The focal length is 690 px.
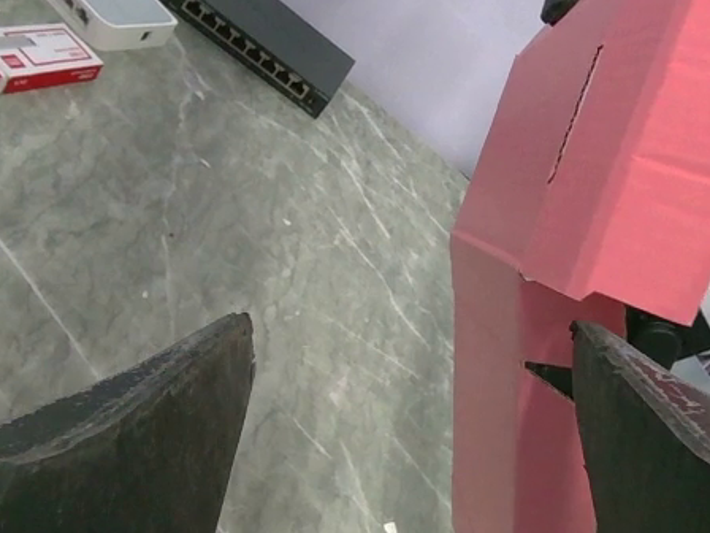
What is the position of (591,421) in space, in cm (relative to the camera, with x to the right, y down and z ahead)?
(4.5, 2.9, 12.6)

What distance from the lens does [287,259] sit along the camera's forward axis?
1.519ft

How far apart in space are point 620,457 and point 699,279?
0.04 metres

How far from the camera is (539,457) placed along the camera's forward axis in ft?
0.55

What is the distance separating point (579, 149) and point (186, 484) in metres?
0.11

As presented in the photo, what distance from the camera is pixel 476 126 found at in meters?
0.73

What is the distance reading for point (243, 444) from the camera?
0.35 metres

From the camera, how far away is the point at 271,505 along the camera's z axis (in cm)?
34.3

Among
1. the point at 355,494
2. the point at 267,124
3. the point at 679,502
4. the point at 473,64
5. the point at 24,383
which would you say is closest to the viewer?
the point at 679,502

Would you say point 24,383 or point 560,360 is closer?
point 560,360

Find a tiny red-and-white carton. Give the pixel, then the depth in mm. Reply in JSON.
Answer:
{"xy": [26, 59], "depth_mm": 414}

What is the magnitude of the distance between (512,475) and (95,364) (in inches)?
9.09

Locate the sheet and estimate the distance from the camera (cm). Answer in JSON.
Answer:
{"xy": [655, 102], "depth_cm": 12.6}

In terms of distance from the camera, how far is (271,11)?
0.62 m

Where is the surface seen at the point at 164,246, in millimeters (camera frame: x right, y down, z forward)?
(-107, -12, 407)

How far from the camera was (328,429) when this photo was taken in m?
0.39

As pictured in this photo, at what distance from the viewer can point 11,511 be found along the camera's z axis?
0.07 meters

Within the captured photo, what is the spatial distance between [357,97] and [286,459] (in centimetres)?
41.2

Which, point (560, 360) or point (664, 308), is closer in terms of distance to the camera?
point (664, 308)
